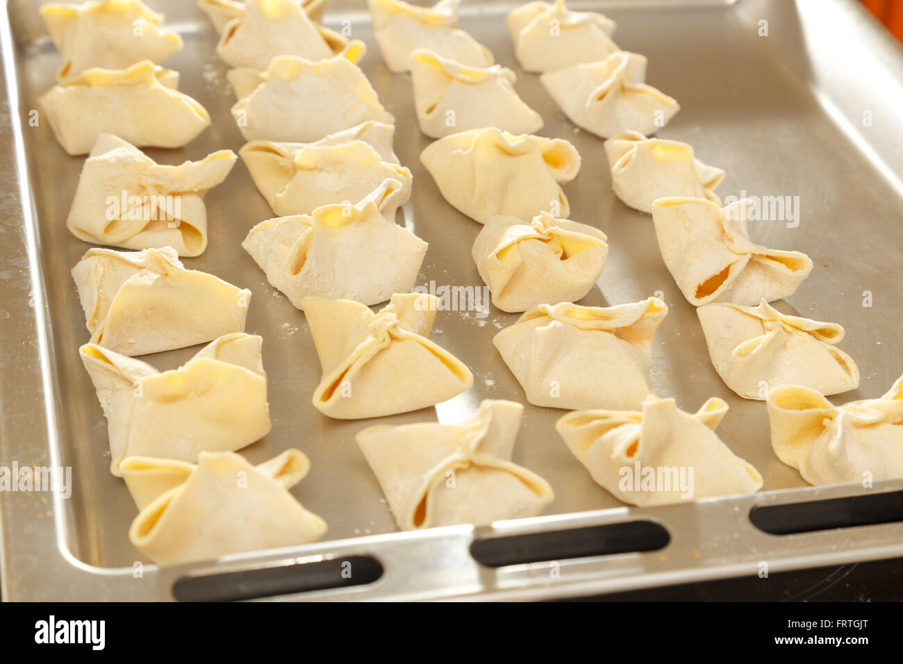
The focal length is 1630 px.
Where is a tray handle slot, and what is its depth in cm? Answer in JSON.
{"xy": [279, 579], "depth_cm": 56.6}
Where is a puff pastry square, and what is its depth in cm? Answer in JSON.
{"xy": [658, 451], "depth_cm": 62.3}
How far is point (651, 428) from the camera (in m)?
0.612
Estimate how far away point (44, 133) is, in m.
0.823
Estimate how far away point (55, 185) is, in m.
0.788
